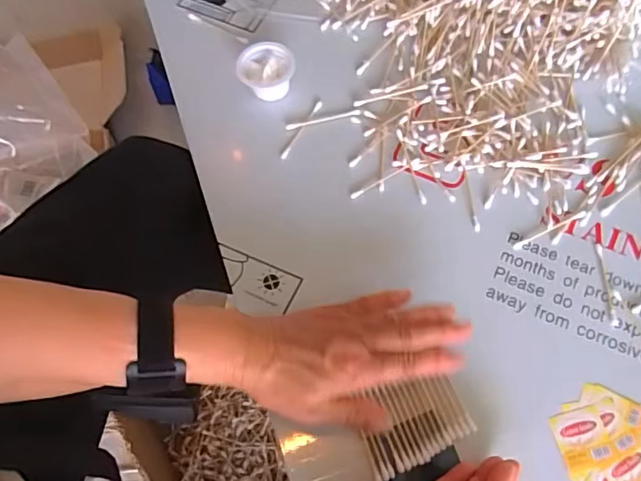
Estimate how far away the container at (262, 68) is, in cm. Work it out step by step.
Edges: (266, 41), (266, 101)
True size ≈ 5.8 cm
Size in pixels = 101 - 41 = 60 px
Focal length ≈ 520 px
Distance from the camera = focal length * true size / size in pixels = 520 * 5.8 / 60 = 50.3 cm
